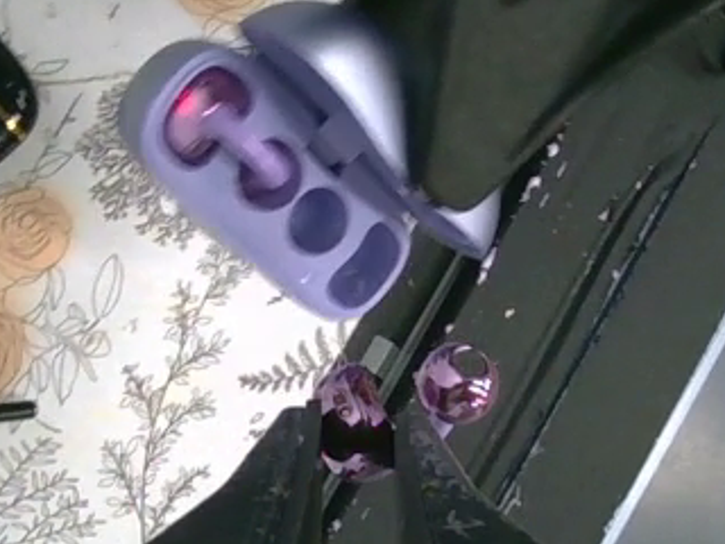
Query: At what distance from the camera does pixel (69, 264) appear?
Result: 0.306 metres
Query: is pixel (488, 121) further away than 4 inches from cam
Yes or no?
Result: yes
